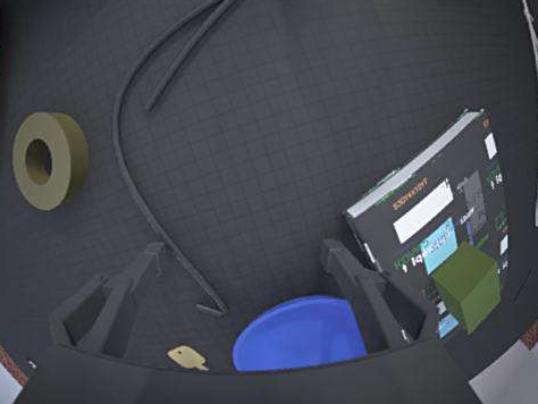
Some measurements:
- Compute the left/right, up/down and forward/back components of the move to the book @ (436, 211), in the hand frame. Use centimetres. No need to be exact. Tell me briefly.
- To get to the book @ (436, 211): 12 centimetres right, 3 centimetres up and 2 centimetres back.
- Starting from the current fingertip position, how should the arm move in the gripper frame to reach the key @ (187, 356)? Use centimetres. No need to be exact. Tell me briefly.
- 5 centimetres left, 11 centimetres down and 0 centimetres forward, relative to the hand.
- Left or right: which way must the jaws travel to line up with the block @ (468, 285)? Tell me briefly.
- Easy: right.
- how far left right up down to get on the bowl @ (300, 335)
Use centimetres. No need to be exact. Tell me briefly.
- That's 4 centimetres right and 7 centimetres down.
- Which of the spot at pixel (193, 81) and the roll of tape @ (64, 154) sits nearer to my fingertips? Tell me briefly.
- The closer one is the spot at pixel (193, 81).
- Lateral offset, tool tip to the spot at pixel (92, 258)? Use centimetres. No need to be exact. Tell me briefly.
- Best guess: 11 centimetres left.
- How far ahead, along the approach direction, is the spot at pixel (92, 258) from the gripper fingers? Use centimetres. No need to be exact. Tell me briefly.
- I'd say 1 centimetre.
